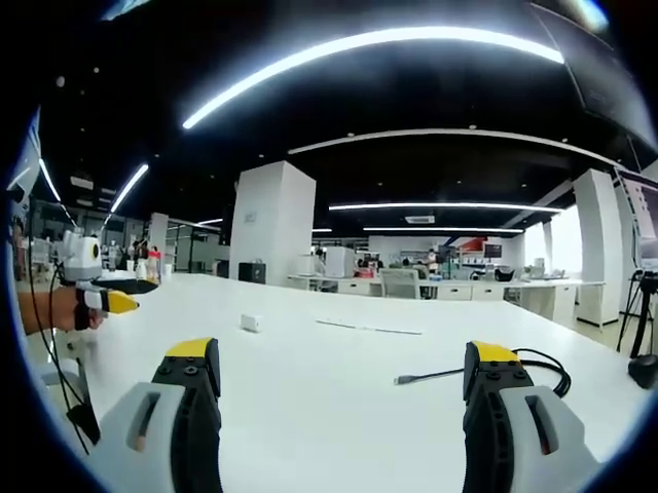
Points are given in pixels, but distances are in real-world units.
Q: How much is the distance from the spot at [248, 107] to the spot at [279, 247]?
A: 2.12 m
Q: Who is nearer to the camera, the spot at [248, 107] or the spot at [363, 250]?
A: the spot at [248, 107]
Q: What distance separates the spot at [382, 189] from the camera?
A: 4.57 m
Q: How much farther than the spot at [279, 247] is the spot at [177, 252] from the camera?
A: 1.74 m
Q: How far is the spot at [438, 327] from me, looking through this camera?
A: 0.55 m
Q: What distance is there between the spot at [439, 199] and the spot at [363, 250]?
A: 2.24 m
